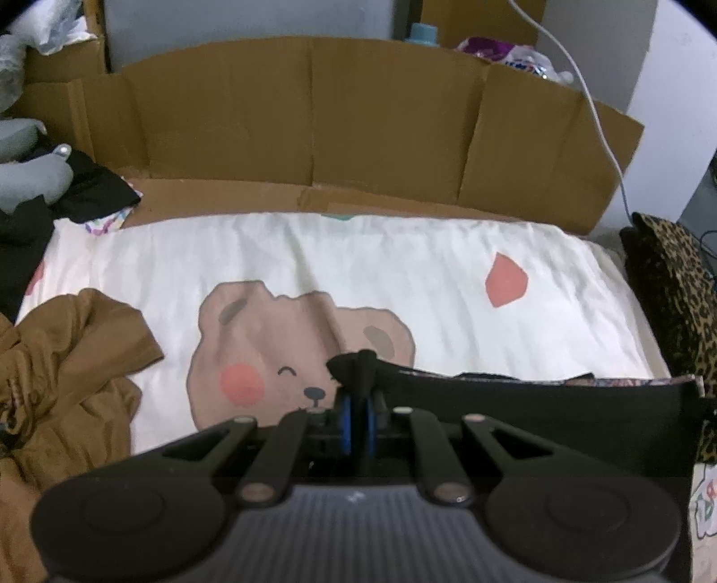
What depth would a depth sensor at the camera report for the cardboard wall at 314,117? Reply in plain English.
It's 14.6 inches away.
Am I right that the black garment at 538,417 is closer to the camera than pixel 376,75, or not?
Yes.
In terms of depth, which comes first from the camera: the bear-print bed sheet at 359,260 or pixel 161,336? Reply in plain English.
Looks like pixel 161,336.
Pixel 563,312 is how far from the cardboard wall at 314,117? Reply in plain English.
Approximately 15.1 inches.
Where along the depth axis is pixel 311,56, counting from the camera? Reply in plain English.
About 12.1 inches.
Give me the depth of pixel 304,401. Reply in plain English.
The camera is 9.8 inches from pixel 304,401.
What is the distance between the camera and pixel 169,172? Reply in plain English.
I'd say 17.9 inches.
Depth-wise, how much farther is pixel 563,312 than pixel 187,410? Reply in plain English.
3.5 inches farther.
